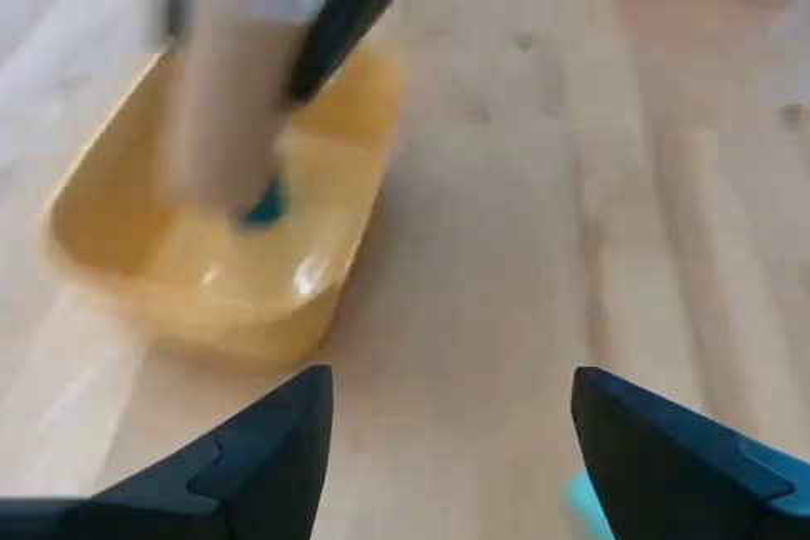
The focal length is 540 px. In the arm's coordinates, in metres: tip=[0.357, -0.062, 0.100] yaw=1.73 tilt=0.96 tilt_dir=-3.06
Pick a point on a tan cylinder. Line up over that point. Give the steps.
Tan cylinder: at (244, 32)
Spot straight below the gripper: (400, 522)
Offset right in the image ~ -0.051 m
Offset up in the image ~ 0.079 m
Image right, in the arm's axes = (cos(yaw), sin(yaw)) = (cos(1.73), sin(1.73)) = (-0.159, 0.987)
Image up, in the arm's axes = (-sin(yaw), cos(yaw)) = (-0.987, -0.159)
Move = offset right * image right + offset up * image up = -0.051 * (-0.159, 0.987) + 0.079 * (-0.987, -0.159) = (-0.070, -0.063) m
New position = tip + move = (0.357, -0.062) + (-0.070, -0.063) = (0.287, -0.125) m
Distance to move = sqrt((-0.070)**2 + (-0.063)**2) = 0.094 m
Lined up to begin with (within 0.02 m)? 0.094 >= 0.02, so no
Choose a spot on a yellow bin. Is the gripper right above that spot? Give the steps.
Yellow bin: at (229, 289)
Spot straight below the gripper: (400, 522)
Offset right in the image ~ -0.077 m
Offset up in the image ~ 0.095 m
Image right, in the arm's axes = (cos(yaw), sin(yaw)) = (cos(1.73), sin(1.73)) = (-0.159, 0.987)
Image up, in the arm's axes = (-sin(yaw), cos(yaw)) = (-0.987, -0.159)
Move = offset right * image right + offset up * image up = -0.077 * (-0.159, 0.987) + 0.095 * (-0.987, -0.159) = (-0.082, -0.091) m
New position = tip + move = (0.357, -0.062) + (-0.082, -0.091) = (0.275, -0.153) m
Distance to move = sqrt((-0.082)**2 + (-0.091)**2) = 0.122 m
Lined up (within 0.02 m)? 0.122 >= 0.02, so no
